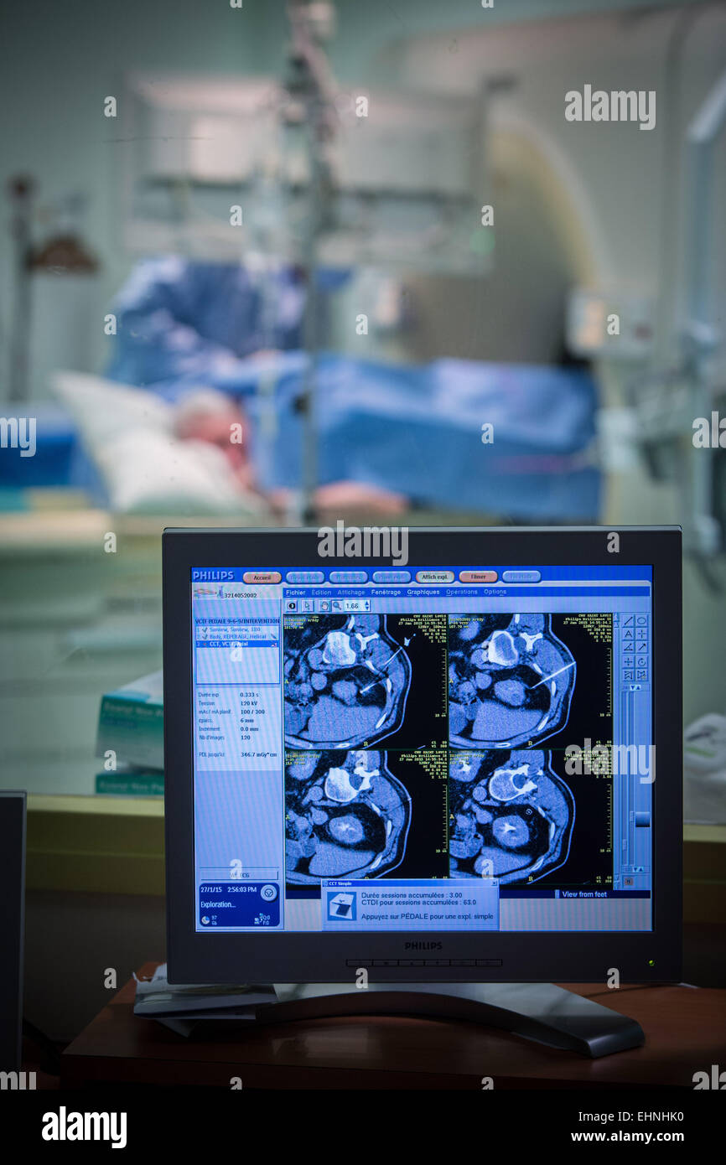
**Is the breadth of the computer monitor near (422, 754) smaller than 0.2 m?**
No

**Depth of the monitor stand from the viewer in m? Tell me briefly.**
Maybe 1.37 m.

